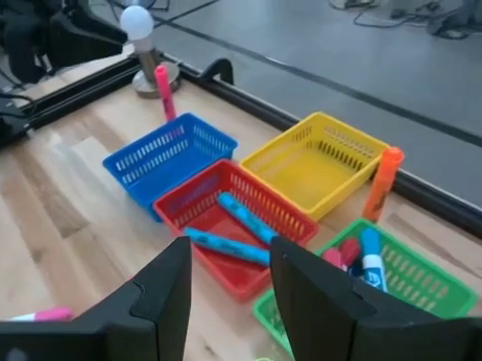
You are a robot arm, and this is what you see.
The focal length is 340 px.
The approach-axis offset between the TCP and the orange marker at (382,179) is 216 mm.
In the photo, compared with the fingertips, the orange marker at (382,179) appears higher.
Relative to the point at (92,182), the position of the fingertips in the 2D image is lower.
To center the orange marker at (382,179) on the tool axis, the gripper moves 169 mm right and 51 mm down.
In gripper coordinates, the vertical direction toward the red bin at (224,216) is down.
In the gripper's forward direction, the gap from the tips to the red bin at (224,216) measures 299 mm.
